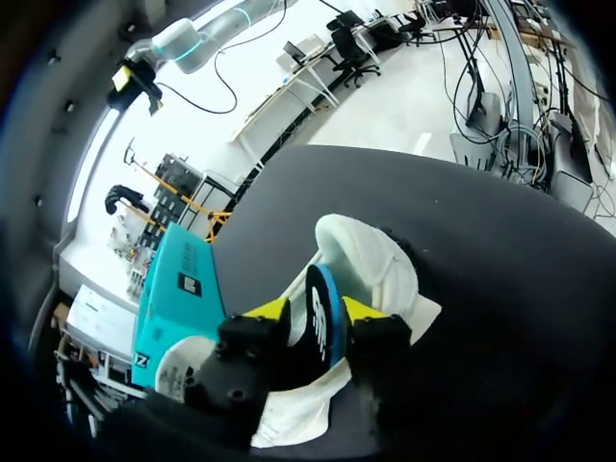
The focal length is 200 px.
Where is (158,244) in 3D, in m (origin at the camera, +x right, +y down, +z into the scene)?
(-2.163, 0.260, 2.236)

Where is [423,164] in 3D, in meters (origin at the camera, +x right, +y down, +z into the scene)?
(0.144, -0.081, 0.226)

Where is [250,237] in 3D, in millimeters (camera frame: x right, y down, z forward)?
(-137, 24, 435)

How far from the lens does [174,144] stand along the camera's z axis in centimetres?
215.2

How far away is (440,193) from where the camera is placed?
7.55 inches

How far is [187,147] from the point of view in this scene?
2.271 metres

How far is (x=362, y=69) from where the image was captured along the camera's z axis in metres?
2.336

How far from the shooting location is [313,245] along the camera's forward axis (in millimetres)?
288

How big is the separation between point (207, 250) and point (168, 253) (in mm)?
167

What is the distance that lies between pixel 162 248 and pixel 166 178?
228.6cm

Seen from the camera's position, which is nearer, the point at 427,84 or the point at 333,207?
the point at 333,207

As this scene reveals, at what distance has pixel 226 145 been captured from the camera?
2.565m

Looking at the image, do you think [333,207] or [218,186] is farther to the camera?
[218,186]

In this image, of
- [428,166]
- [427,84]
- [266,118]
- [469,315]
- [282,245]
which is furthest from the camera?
[266,118]

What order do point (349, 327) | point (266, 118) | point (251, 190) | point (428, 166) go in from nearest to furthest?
point (349, 327) < point (428, 166) < point (251, 190) < point (266, 118)

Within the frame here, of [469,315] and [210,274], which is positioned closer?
[469,315]

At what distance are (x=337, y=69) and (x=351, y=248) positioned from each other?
3.304 m

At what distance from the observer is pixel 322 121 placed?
2.501 metres

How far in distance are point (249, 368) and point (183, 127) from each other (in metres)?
3.056

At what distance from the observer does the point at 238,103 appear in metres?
2.384

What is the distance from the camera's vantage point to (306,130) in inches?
106.79

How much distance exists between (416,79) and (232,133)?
2.514 meters

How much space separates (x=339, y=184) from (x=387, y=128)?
1.600 m
